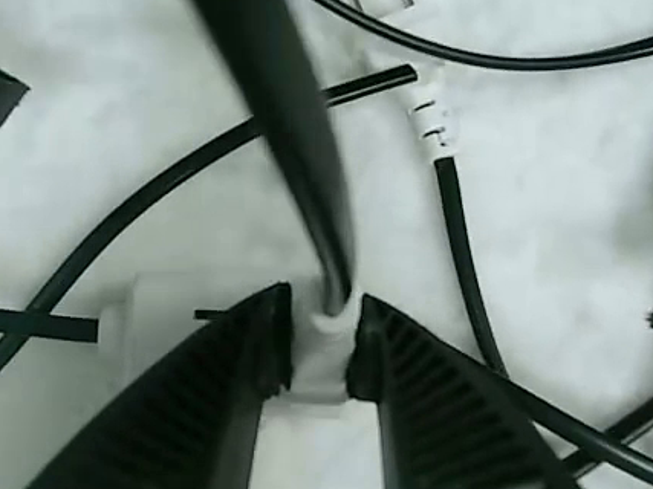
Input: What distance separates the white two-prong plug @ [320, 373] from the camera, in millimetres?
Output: 131 millimetres
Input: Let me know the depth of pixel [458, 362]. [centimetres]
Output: 11 centimetres
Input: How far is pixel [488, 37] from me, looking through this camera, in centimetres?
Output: 17 centimetres
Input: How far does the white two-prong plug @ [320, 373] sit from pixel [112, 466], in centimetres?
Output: 5 centimetres
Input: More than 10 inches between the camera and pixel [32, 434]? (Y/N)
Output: N
